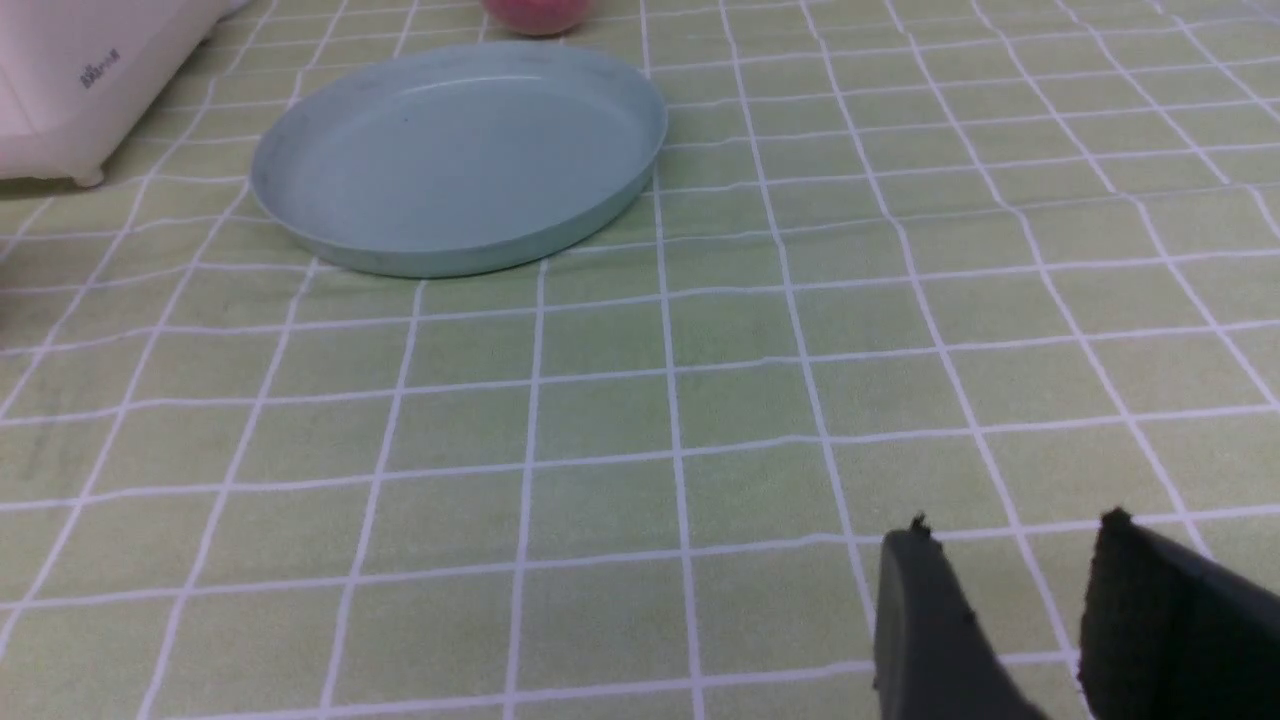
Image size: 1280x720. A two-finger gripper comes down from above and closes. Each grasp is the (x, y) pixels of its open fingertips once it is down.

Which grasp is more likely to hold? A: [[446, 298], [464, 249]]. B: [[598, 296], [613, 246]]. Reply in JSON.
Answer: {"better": "A", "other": "misses"}

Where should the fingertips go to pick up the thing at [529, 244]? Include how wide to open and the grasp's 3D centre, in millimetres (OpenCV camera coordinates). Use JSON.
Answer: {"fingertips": [[252, 276], [340, 193]], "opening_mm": 64, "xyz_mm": [-154, -62, 390]}

